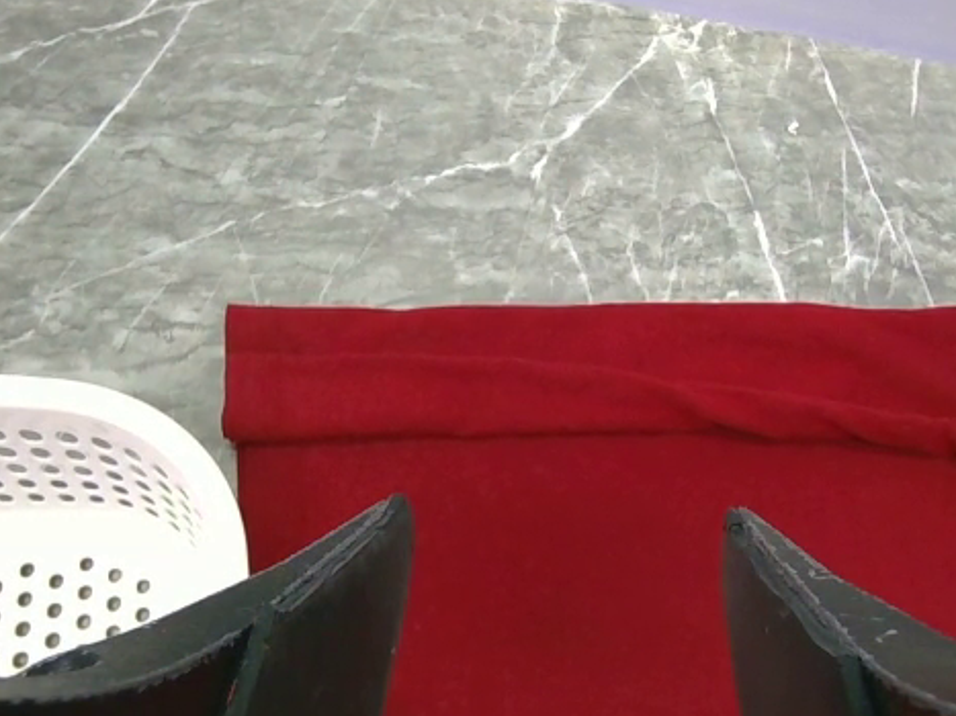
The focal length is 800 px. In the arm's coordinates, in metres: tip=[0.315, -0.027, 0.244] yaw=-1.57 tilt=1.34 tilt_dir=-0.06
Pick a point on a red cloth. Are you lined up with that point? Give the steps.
Red cloth: at (570, 449)
Where the gripper would land if lowered vertically: (450, 691)
Gap right in the picture ≈ 0.048 m
Gap up in the picture ≈ 0.120 m
Picture right, in the arm's axes = (cos(yaw), sin(yaw)) = (cos(-1.57), sin(-1.57)) = (0.001, -1.000)
Picture up, in the arm's axes = (-sin(yaw), cos(yaw)) = (1.000, 0.001)
Move = gap right · picture right + gap up · picture up = 0.048 · (0.001, -1.000) + 0.120 · (1.000, 0.001) = (0.120, -0.048) m
New position = tip + move = (0.315, -0.027) + (0.120, -0.048) = (0.435, -0.075) m
Length of the move = √(0.120² + (-0.048)²) = 0.129 m
Lined up (within 0.02 m)? 0.129 ≥ 0.02, so no
